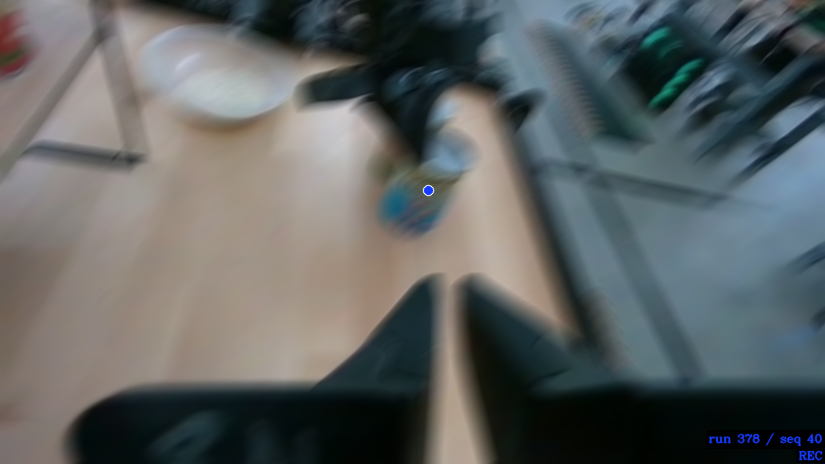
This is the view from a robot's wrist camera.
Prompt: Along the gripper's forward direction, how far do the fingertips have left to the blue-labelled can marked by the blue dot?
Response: 32.2 cm.

